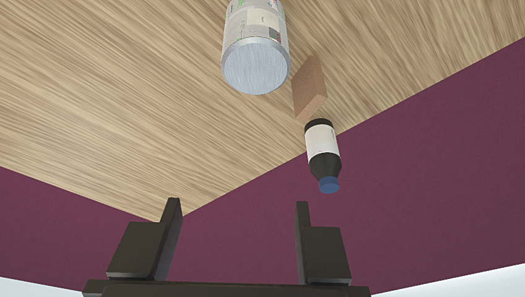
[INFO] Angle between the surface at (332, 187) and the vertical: 89°
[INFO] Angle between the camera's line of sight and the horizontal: 39°
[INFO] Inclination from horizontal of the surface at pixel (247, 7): 90°
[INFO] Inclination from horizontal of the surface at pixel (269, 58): 0°
